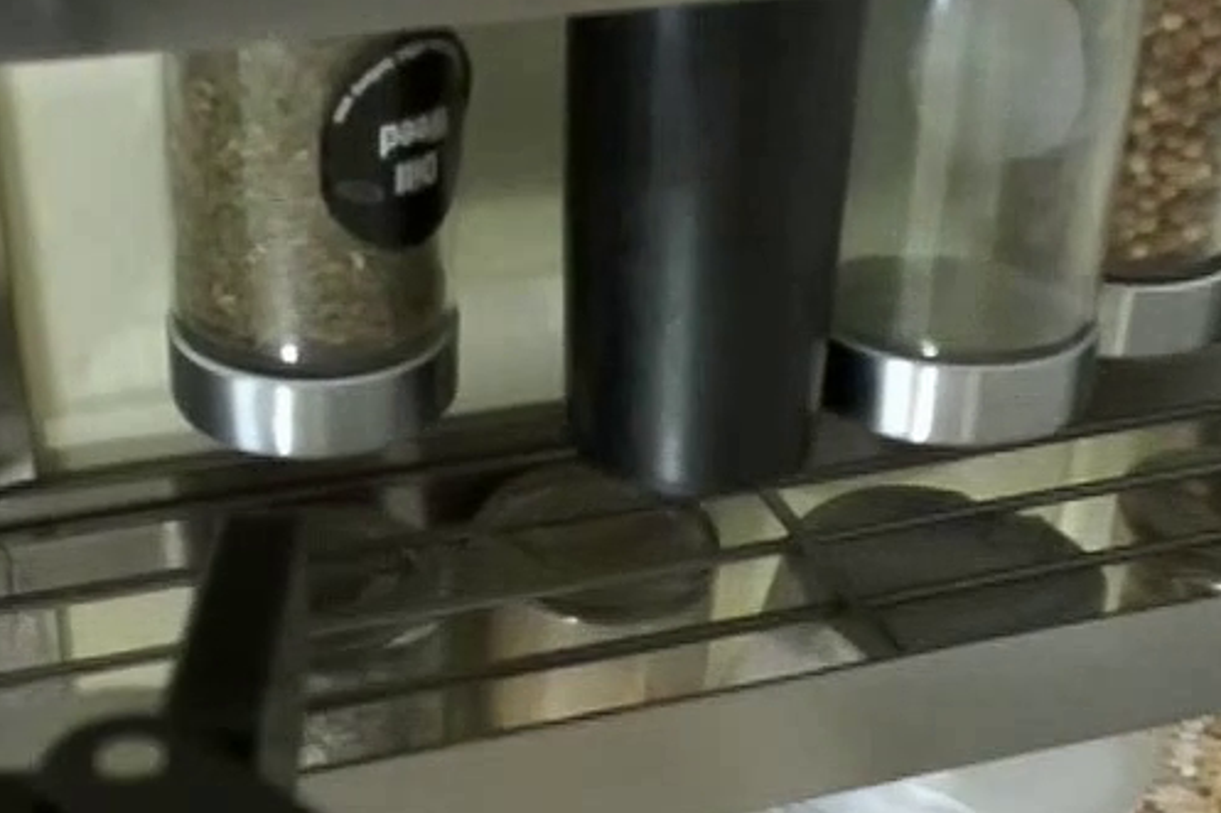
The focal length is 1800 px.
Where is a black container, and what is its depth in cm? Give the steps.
Pixel: (713, 87)
Opposite edges: (567, 240), (837, 245)
Span in the image = √((837 - 567)² + (245 - 240)²) = 270 px
Physical span ≈ 3.6 cm
Depth = focal length × physical span / span in the image = 1800 × 3.6 / 270 = 24.0 cm
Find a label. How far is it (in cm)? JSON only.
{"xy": [386, 148], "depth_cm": 23.9}
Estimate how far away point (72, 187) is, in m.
0.283
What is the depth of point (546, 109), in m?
0.301
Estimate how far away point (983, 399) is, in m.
0.256
